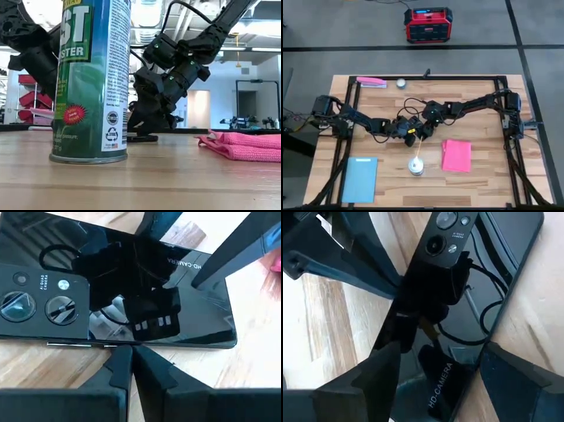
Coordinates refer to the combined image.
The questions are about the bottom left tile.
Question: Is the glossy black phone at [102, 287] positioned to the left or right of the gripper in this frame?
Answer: In this image, the glossy black phone at [102, 287] sits on the gripper's left.

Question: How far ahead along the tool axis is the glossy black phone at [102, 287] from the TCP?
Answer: The axial distance from the jaws to the glossy black phone at [102, 287] is 1.4 cm.

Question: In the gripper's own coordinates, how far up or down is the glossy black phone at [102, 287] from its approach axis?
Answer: To bring the jaws onto the glossy black phone at [102, 287] vertically in the wrist view, the gripper should travel 3.4 cm up.

